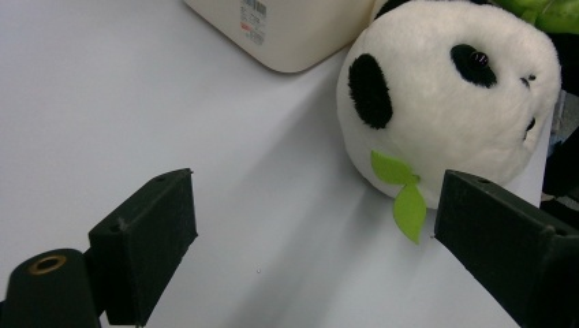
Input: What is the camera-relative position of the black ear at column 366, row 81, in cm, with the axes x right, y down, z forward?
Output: (4.2, -4.6, 16.3)
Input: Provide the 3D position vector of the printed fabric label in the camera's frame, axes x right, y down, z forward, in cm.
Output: (-2.3, -11.2, 22.0)
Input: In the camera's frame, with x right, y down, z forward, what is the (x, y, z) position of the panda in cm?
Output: (8.1, -4.3, 14.9)
